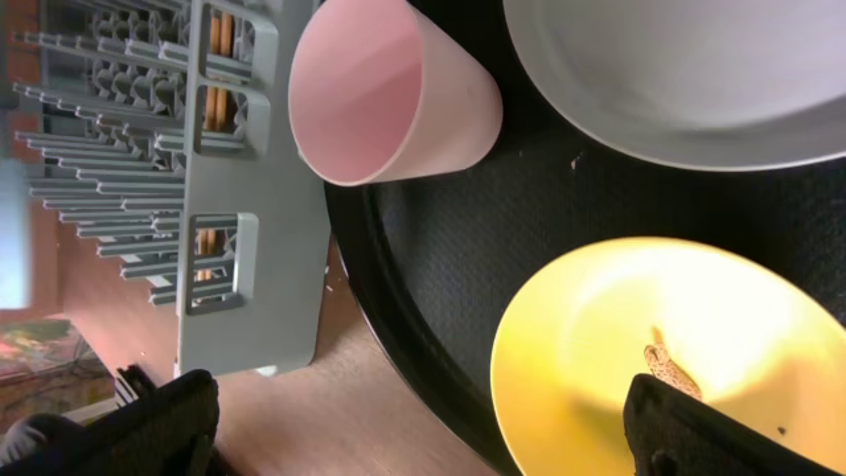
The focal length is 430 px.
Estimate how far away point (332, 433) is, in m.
0.332
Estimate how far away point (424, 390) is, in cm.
25.0
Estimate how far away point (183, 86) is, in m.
0.406
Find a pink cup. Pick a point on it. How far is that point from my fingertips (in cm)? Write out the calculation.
Where the fingertips would meet: at (418, 394), depth ≈ 9.5 cm
Pink cup: at (394, 101), depth ≈ 21.3 cm
Ahead = object depth - fingertip depth = 21.3 - 9.5 = 11.8 cm
Right of the fingertips ≈ -1.2 cm
Down from the fingertips ≈ -10.2 cm
Straight-line distance = √(ahead² + right² + down²) = √(11.8² + (-1.2)² + (-10.2)²) = 15.6 cm
